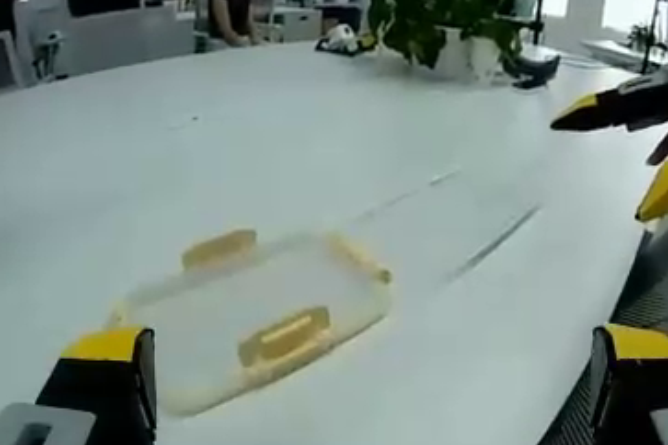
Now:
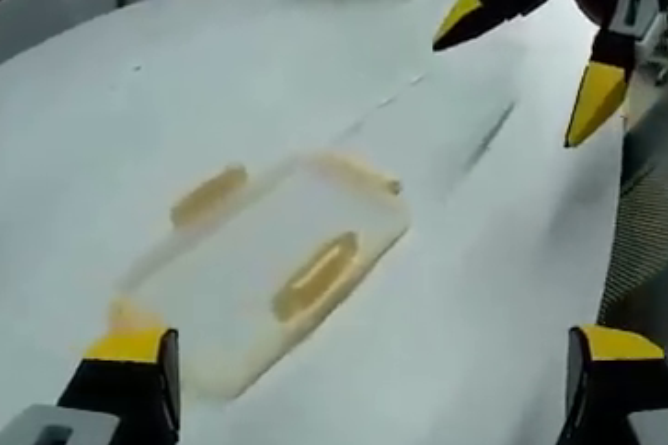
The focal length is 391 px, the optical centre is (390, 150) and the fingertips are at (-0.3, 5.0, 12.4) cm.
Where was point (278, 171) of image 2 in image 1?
[281, 244]
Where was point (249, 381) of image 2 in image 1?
[209, 405]
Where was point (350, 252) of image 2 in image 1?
[321, 325]
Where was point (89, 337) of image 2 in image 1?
[77, 332]
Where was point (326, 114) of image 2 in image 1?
[351, 196]
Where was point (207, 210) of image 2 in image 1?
[213, 261]
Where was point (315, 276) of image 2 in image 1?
[282, 337]
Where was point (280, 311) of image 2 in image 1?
[245, 357]
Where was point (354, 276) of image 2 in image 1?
[322, 346]
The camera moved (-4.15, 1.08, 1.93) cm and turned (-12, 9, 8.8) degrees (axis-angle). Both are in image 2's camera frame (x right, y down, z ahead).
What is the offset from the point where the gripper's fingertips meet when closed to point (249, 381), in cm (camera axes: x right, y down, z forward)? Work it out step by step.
In image 1: (209, 405)
Lens distortion: too large to triangulate
Depth by eye ≈ 15.6 cm
Right of the camera ≈ -6.8 cm
Down from the camera ≈ 11.2 cm
From the fingertips = (right, down, depth) - fingertips = (-6.8, 11.2, 15.6) - (-0.3, 5.0, 12.4) = (-6.5, 6.2, 3.2) cm
Would closing now pinch that exact spot? no
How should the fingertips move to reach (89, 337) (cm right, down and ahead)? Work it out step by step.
In image 1: (77, 332)
Lens distortion: too large to triangulate
Depth by eye ≈ 15.6 cm
Right of the camera ≈ -17.5 cm
Down from the camera ≈ 10.9 cm
From the fingertips = (right, down, depth) - fingertips = (-17.5, 10.9, 15.6) - (-0.3, 5.0, 12.4) = (-17.2, 5.9, 3.2) cm
Would closing now pinch that exact spot? no
